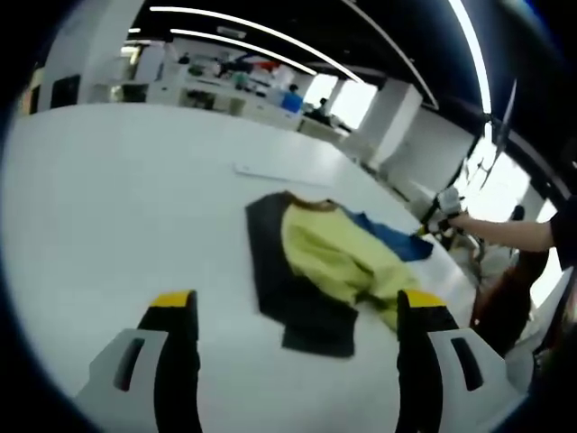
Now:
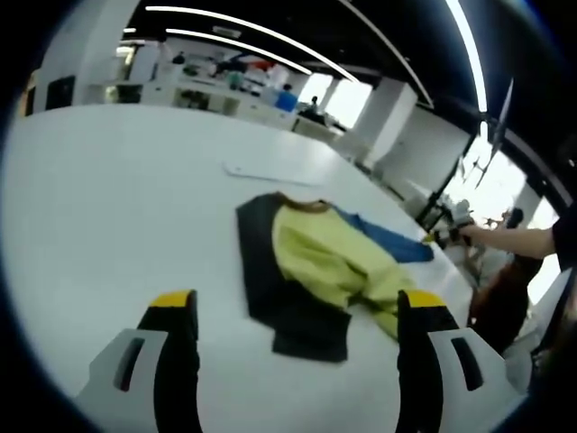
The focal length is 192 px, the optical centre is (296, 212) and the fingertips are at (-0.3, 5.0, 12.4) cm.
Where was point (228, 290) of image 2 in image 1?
[237, 286]
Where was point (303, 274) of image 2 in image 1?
[312, 271]
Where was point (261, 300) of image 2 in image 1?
[272, 296]
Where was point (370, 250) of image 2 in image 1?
[375, 248]
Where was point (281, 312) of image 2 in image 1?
[290, 307]
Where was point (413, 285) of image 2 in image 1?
[418, 284]
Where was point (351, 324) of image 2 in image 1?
[357, 320]
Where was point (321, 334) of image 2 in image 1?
[329, 329]
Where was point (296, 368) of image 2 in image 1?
[303, 363]
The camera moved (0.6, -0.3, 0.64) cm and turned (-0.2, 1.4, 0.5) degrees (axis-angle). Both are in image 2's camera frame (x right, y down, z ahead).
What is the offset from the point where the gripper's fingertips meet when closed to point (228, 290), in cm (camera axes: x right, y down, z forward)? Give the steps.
Match in image 1: (237, 286)
Lens distortion: small
Without the rotation = (237, 286) rotated by (0.2, -1.4, -0.5) degrees = (233, 286)
Disparity in x = 233 - 228 = 5 px, too small to triangulate
Depth ~ 19.1 cm
Right of the camera ~ -7.5 cm
Down from the camera ~ 8.6 cm
Offset = (right, down, depth) - fingertips = (-7.5, 8.6, 19.1) - (-0.3, 5.0, 12.4) = (-7.2, 3.6, 6.7) cm
Is that point where the fingertips would close? no
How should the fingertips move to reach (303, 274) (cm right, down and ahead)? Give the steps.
Match in image 1: (312, 271)
Lens distortion: small
Without the rotation = (312, 271) rotated by (0.2, -1.4, -0.5) degrees = (308, 270)
Disparity in x = 308 - 303 = 5 px, too small to triangulate
Depth ~ 21.1 cm
Right of the camera ~ 0.8 cm
Down from the camera ~ 7.1 cm
Offset = (right, down, depth) - fingertips = (0.8, 7.1, 21.1) - (-0.3, 5.0, 12.4) = (1.1, 2.1, 8.7) cm
Is that point where the fingertips would close? no
